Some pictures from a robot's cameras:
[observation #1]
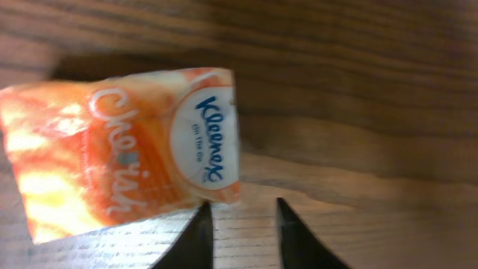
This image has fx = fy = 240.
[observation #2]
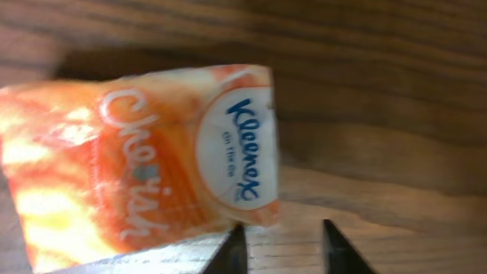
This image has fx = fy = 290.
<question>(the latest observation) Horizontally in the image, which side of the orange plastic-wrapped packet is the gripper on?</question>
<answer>right</answer>
